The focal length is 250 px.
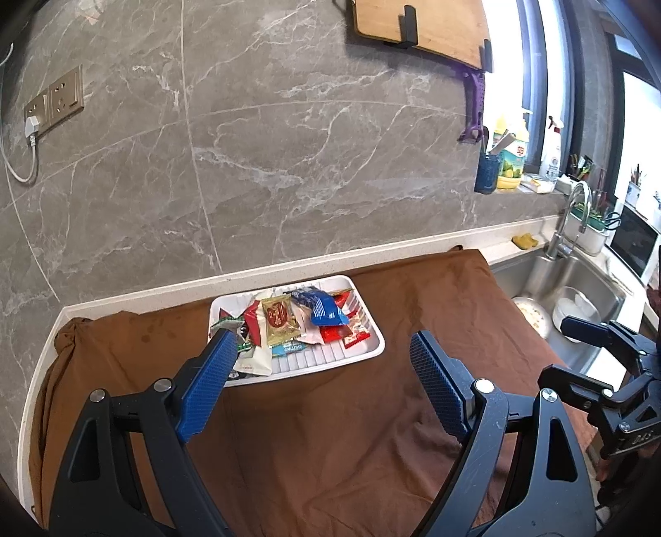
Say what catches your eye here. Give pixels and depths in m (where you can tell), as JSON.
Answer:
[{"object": "white tray", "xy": [325, 362]}, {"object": "brown cloth", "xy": [331, 437], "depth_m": 0.281}, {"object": "steel sink", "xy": [577, 276]}]

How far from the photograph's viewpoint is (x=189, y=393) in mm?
70

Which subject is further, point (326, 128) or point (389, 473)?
point (326, 128)

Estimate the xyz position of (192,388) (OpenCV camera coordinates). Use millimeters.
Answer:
(-46, 43, 73)

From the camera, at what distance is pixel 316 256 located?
20.29 inches

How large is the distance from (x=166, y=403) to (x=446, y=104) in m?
0.582

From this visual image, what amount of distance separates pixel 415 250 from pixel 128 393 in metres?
0.653

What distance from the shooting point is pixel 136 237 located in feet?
1.212

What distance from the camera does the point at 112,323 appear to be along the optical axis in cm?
39.7

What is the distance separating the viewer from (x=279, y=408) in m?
0.315

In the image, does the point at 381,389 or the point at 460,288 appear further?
the point at 460,288

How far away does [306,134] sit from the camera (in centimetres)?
37.4

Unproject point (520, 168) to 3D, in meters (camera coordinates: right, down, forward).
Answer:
(0.609, -0.299, 0.580)

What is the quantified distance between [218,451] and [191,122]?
46.8 centimetres

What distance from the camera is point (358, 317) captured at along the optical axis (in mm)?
434

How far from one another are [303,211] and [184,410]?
16.28 inches

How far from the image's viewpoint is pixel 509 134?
1.445 feet

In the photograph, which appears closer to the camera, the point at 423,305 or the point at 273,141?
the point at 273,141
